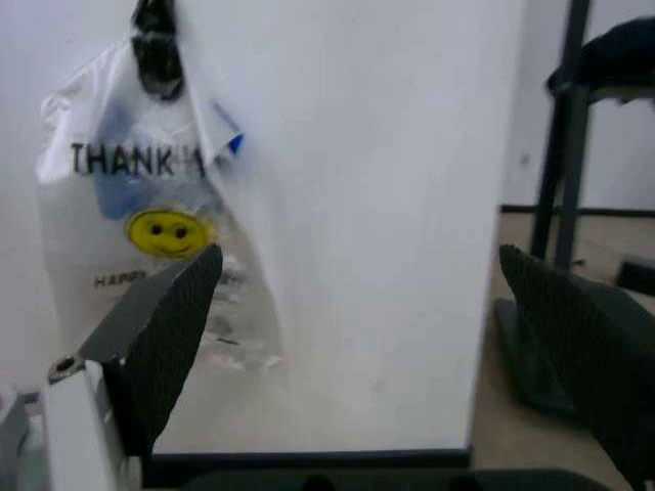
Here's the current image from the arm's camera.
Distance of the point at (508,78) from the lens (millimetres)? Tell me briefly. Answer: 478 mm from the camera.
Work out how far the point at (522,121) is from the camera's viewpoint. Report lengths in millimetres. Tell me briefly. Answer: The depth is 2378 mm.
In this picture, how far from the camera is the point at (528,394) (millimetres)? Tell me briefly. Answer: Roughly 769 mm from the viewpoint.
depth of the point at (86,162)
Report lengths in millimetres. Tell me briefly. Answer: 431 mm, roughly.
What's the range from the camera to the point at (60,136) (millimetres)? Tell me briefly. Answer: Around 431 mm.
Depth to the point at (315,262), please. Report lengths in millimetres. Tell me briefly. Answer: The point at (315,262) sits about 521 mm away.
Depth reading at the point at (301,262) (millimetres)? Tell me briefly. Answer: Approximately 520 mm.
